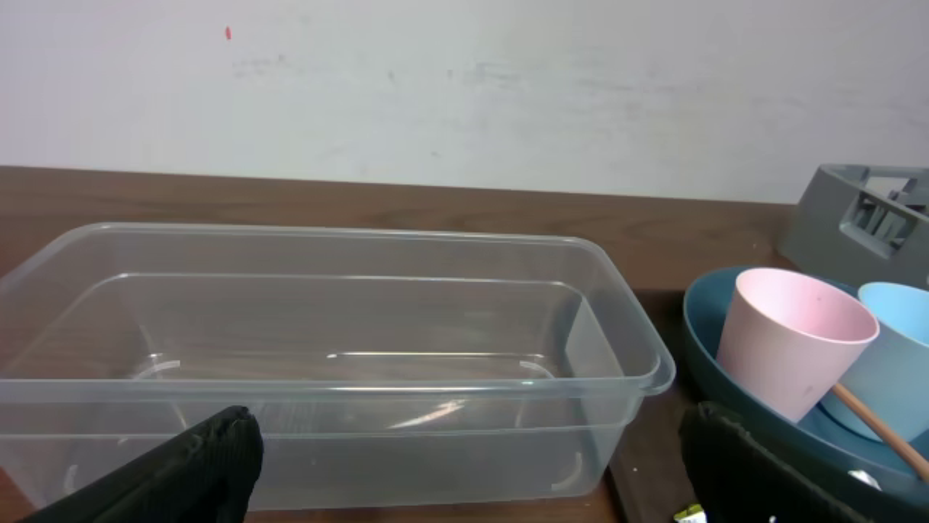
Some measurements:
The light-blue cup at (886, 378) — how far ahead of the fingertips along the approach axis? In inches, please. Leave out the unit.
5.9
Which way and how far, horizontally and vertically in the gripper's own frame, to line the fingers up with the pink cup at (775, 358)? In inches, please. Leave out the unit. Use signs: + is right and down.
[7.0, 3.8]
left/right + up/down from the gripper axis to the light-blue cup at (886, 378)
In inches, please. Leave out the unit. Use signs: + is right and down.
[9.9, 4.5]
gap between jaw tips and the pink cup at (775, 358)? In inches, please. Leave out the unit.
9.9
